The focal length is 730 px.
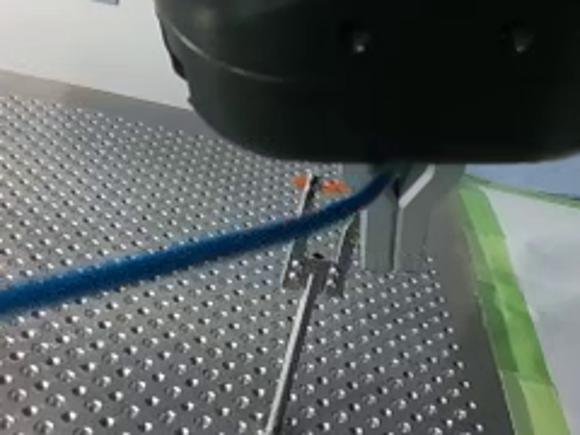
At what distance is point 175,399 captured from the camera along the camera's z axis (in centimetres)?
42.8

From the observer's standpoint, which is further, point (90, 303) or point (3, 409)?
point (90, 303)

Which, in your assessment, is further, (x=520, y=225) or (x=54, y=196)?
(x=520, y=225)

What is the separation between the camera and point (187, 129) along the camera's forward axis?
0.765m

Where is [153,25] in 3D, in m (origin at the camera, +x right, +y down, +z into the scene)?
(-0.226, -0.319, 1.239)

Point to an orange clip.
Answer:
[332,189]

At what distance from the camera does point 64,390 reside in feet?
1.374

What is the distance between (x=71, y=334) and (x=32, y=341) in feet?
0.073

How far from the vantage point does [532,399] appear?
495 mm

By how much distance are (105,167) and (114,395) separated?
28.0 cm

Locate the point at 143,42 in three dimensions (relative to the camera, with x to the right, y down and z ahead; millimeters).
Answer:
(-243, -293, 1248)

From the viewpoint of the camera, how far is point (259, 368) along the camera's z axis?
1.534 feet

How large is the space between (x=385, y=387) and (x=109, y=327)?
180 millimetres

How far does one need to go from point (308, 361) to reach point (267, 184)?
0.249 metres

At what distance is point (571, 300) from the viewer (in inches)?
24.97

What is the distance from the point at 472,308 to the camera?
0.581 meters

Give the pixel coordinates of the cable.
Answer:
(61,288)

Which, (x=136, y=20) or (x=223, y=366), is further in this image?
(x=136, y=20)

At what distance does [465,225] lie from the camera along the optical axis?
708 mm
